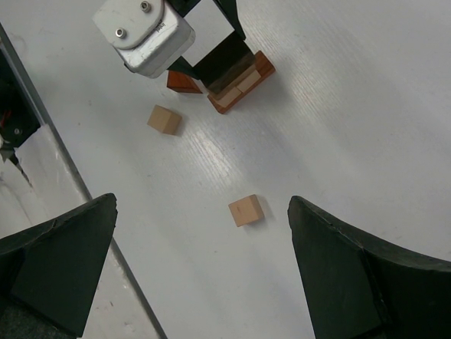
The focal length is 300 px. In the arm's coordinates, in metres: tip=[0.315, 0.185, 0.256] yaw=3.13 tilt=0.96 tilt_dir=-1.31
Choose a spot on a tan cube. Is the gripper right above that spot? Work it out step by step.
Tan cube: at (246, 211)
Spot straight below the gripper: (281, 185)
Error right in the image ≈ -0.038 m
Error up in the image ≈ -0.030 m
Image right, in the arm's axes = (cos(yaw), sin(yaw)) = (cos(3.13), sin(3.13)) = (-1.000, 0.012)
Image up, in the arm's axes = (-sin(yaw), cos(yaw)) = (-0.012, -1.000)
Move = error right * image right + error up * image up = -0.038 * (-1.000, 0.012) + (-0.030) * (-0.012, -1.000) = (0.038, 0.030) m
Goal = tip + move = (0.315, 0.185) + (0.038, 0.030) = (0.353, 0.215) m
Distance to move = sqrt(0.038^2 + 0.030^2) = 0.048 m
Lined up (within 0.02 m)? 0.048 >= 0.02, so no
